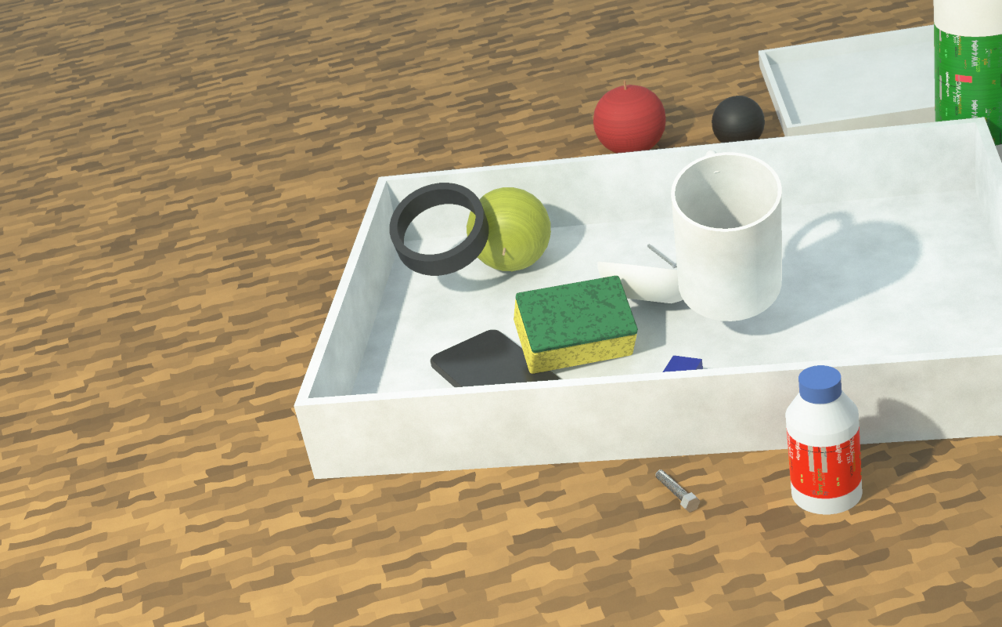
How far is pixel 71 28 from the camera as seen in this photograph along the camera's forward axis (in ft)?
7.740

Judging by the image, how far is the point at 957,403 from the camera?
115.1 centimetres

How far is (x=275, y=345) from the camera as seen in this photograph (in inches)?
57.09

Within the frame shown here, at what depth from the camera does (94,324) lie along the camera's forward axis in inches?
60.76

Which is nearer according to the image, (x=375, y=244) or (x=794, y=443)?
(x=794, y=443)

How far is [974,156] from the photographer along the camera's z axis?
4.798 ft

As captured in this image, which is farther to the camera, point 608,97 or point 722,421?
point 608,97

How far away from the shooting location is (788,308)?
1355 mm

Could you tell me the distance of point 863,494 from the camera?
1130 mm

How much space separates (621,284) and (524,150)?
43.5 centimetres

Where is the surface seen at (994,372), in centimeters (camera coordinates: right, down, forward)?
(37.0, 4.4, 113.3)

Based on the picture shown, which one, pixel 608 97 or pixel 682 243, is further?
pixel 608 97

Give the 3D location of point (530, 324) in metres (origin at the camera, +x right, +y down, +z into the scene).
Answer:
(0.025, 0.010, 1.298)

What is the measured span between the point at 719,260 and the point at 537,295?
0.171 metres

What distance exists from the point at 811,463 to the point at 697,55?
0.890 m

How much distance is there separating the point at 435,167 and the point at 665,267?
1.252 ft

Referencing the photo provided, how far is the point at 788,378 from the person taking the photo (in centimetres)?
115.5
